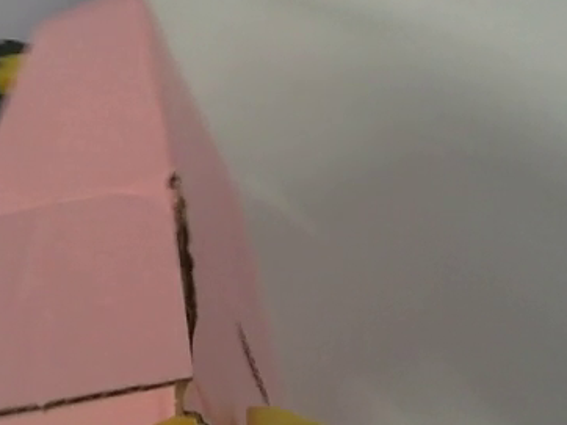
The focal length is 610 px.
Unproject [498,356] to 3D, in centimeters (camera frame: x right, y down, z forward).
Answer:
(9.5, 6.4, 28.5)

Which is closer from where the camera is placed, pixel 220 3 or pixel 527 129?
pixel 527 129

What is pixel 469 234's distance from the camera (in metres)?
0.327

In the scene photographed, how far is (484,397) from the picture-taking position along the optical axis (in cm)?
27.8

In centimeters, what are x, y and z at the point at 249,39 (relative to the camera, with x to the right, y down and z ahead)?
(-2.9, -14.5, 51.1)

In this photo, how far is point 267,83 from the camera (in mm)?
466

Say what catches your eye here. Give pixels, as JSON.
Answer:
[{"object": "paper box", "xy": [93, 243]}]

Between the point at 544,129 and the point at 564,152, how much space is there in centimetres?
2.0

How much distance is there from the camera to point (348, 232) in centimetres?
35.5

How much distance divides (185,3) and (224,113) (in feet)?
0.629

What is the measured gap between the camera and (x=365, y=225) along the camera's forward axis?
1.162 ft

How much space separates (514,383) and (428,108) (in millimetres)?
178

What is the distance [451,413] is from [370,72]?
238 mm

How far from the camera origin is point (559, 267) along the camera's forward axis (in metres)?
0.299

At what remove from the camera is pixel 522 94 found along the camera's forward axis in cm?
36.7

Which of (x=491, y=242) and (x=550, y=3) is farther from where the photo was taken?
(x=550, y=3)

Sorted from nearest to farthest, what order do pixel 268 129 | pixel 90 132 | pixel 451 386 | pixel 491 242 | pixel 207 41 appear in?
pixel 90 132 < pixel 451 386 < pixel 491 242 < pixel 268 129 < pixel 207 41

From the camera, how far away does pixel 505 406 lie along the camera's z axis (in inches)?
10.71
